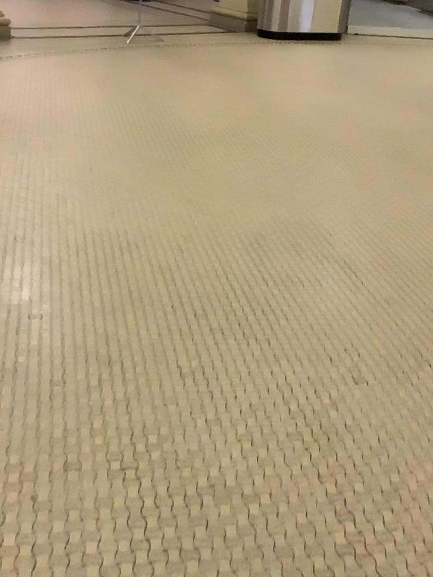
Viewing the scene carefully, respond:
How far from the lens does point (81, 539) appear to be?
2.11m

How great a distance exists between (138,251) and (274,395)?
1243 mm

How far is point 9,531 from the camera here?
210 cm

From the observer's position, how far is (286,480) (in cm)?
241

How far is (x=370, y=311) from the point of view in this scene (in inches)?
136

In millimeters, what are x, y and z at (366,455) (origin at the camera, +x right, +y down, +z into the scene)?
(440, 490, 2554)

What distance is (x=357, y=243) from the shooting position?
4144 millimetres

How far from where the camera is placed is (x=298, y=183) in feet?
16.0

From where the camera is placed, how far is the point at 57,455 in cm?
240

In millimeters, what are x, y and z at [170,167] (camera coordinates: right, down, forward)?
(-271, -707, 4934)

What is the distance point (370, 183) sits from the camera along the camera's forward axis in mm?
5002

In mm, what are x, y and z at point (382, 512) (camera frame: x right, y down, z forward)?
(441, 594, 2327)

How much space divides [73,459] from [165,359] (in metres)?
0.65

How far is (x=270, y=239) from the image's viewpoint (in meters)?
4.09
